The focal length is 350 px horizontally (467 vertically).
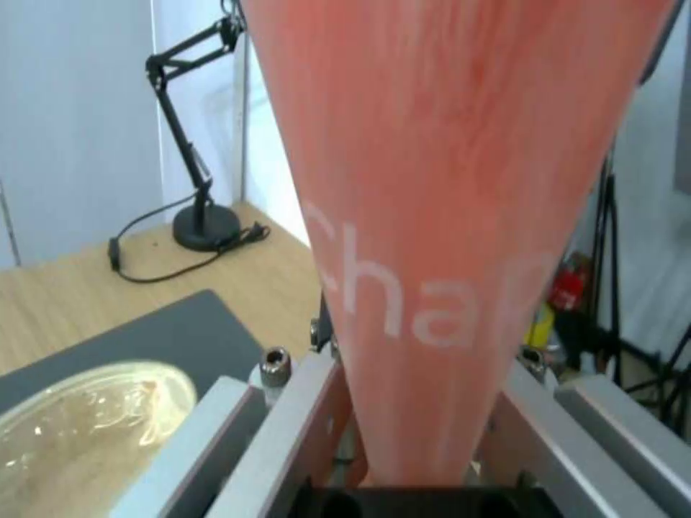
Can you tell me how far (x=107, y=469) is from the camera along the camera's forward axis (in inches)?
13.49

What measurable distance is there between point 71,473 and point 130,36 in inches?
36.39

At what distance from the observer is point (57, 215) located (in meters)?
0.951

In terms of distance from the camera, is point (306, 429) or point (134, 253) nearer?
point (306, 429)

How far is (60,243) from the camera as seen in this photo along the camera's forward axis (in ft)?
3.217

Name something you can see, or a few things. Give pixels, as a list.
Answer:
- cup [446,215]

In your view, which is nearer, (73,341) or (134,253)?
(73,341)

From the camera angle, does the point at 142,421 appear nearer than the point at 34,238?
Yes

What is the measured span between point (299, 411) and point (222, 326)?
1.663ft

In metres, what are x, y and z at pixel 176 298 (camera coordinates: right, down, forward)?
(-0.275, 0.049, 0.567)

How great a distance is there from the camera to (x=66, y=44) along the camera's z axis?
85.1cm

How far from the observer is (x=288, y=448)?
0.067 meters

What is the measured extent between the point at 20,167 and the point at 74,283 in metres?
0.517

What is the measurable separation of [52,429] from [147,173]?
877 mm

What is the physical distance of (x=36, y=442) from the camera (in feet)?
1.132

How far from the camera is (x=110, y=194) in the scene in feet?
3.416

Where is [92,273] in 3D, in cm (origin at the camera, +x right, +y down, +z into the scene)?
(-41.6, 1.9, 57.0)

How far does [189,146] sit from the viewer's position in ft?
2.336
